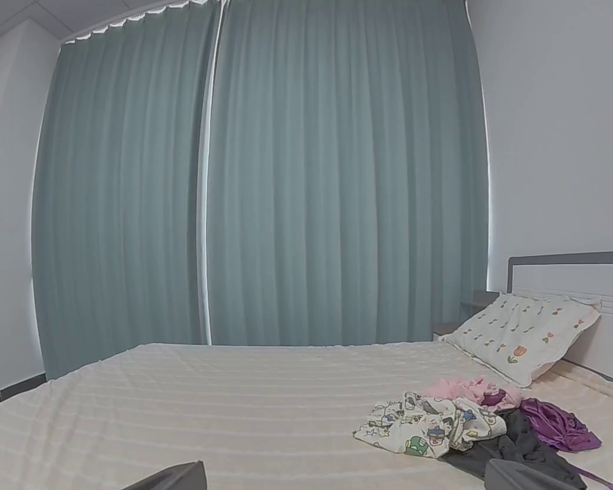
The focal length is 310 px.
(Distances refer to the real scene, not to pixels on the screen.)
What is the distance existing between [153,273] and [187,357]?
0.880 m

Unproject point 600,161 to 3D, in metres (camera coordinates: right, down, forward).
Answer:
(1.036, -0.371, 0.823)

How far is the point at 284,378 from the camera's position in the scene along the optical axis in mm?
987

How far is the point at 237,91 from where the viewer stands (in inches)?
78.32

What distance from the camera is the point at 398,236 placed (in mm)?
1817

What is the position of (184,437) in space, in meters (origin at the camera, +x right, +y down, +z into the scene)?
(-0.291, 0.420, 0.586)

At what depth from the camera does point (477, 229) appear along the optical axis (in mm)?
1770

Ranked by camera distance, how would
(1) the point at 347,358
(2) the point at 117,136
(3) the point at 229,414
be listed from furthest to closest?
(2) the point at 117,136 > (1) the point at 347,358 > (3) the point at 229,414

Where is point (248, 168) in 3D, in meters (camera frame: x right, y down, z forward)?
(-0.363, -0.481, 1.935)

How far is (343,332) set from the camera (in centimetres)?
179.3

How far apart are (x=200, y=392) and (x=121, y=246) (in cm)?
154.3

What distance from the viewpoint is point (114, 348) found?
77.12 inches

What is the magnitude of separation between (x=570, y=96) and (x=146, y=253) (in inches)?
96.34

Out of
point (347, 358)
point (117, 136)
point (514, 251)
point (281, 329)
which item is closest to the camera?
point (347, 358)

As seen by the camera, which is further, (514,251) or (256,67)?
(256,67)

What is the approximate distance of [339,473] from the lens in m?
0.446

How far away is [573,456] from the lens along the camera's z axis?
36.8cm

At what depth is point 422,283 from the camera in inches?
70.67

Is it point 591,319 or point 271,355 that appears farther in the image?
point 271,355

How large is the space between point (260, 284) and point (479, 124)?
174.4 centimetres

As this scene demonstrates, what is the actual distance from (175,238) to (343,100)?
136.5cm

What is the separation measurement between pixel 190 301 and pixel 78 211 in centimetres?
115.6

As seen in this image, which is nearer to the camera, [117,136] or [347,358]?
[347,358]
